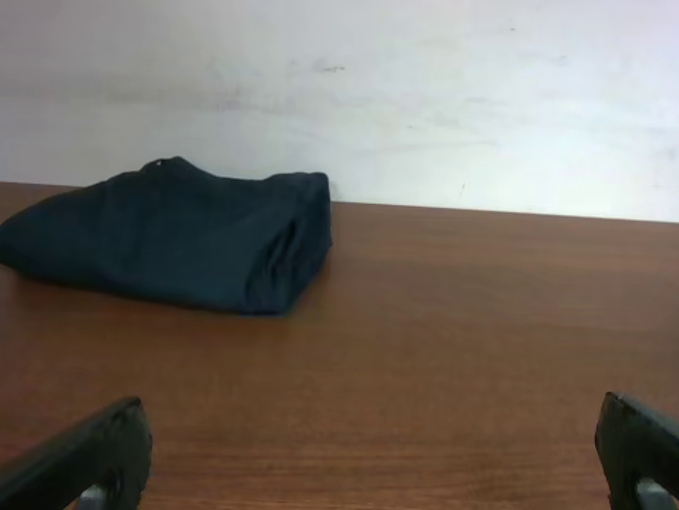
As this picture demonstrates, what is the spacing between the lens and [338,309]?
415 millimetres

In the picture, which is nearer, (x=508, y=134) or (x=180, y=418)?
(x=180, y=418)

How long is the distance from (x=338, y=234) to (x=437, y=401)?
0.266 metres

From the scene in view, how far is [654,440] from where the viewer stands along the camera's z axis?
0.072 metres

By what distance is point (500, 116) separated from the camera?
22.16 inches

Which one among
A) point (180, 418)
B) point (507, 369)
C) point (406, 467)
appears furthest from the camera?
point (507, 369)

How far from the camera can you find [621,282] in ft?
1.525

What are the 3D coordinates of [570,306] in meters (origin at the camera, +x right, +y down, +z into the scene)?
(0.222, 0.050, 0.427)

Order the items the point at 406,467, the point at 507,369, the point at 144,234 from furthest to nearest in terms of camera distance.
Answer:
the point at 144,234
the point at 507,369
the point at 406,467

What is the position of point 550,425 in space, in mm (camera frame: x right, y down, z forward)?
(144, 117, 304)

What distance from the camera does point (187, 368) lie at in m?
0.350

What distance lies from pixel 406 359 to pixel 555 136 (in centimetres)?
38.5

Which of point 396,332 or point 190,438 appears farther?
point 396,332

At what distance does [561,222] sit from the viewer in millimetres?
594

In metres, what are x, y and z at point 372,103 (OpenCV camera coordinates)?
(0.041, -0.187, 0.569)

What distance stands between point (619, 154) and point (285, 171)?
439 mm

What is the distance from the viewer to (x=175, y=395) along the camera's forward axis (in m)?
0.326

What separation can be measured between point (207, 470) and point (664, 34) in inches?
25.18

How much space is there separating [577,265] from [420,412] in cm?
29.4

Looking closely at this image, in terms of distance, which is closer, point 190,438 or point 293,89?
point 190,438

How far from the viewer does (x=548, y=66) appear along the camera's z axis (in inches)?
20.96

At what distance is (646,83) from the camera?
531 millimetres

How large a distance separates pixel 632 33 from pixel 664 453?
0.601 metres
